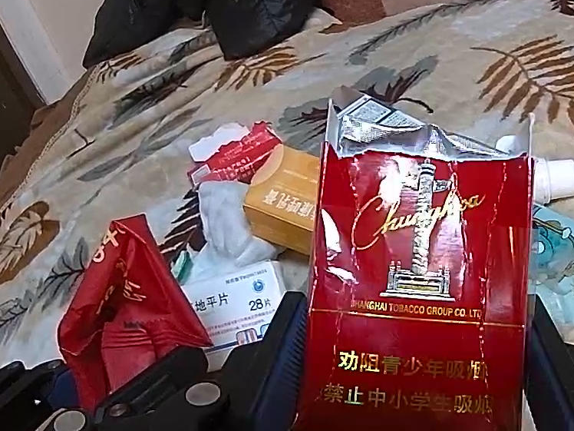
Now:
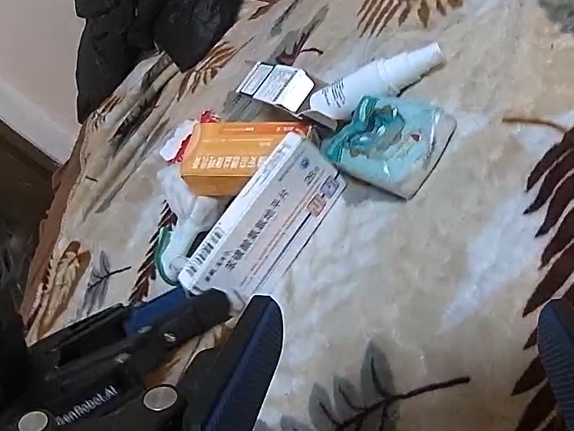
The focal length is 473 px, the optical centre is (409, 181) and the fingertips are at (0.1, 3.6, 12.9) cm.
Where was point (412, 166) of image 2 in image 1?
out of view
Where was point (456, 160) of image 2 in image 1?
out of view
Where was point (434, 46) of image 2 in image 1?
out of view
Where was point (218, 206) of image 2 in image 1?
[271, 255]
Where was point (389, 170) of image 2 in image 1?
[564, 307]
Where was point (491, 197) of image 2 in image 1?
out of view
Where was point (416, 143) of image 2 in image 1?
out of view
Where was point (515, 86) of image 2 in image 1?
out of view
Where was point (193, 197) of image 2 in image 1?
[248, 236]
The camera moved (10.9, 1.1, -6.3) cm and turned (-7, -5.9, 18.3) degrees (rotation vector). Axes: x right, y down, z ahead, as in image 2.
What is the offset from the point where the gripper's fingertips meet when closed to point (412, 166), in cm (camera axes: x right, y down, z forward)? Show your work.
Match in image 1: out of view, so can't triangulate
Estimated depth ≈ 25.3 cm
Right of the camera = (x - centre x) × depth / focal length = (412 - 409) × 25.3 / 473 = 0.2 cm
Down from the camera = (y - centre y) × depth / focal length = (166 - 181) × 25.3 / 473 = -0.8 cm
Offset = (right, down, depth) - fingertips = (0.2, -0.8, 25.3) - (0.1, 3.6, 12.9) = (0.1, -4.4, 12.4) cm
Between the fingers? no
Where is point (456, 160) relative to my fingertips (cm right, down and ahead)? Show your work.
Match in image 1: out of view, so can't triangulate
Estimated depth ≈ 25.4 cm
Right of the camera = (x - centre x) × depth / focal length = (456 - 409) × 25.4 / 473 = 2.5 cm
Down from the camera = (y - centre y) × depth / focal length = (160 - 181) × 25.4 / 473 = -1.1 cm
Offset = (right, down, depth) - fingertips = (2.5, -1.1, 25.4) - (0.1, 3.6, 12.9) = (2.4, -4.7, 12.5) cm
Between the fingers? no
